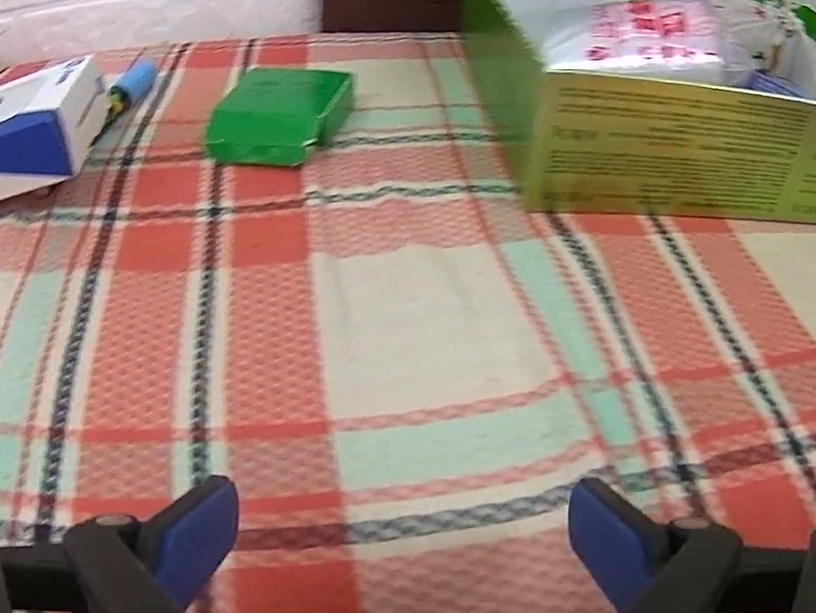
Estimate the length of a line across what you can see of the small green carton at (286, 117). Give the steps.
Physical size ≈ 6.7 cm
Endpoints: (211, 114), (345, 120)
Apparent size = √((345 − 211)² + (120 − 114)²) = 134 px
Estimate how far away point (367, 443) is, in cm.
19.9
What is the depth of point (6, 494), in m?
0.177
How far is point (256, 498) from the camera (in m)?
0.184
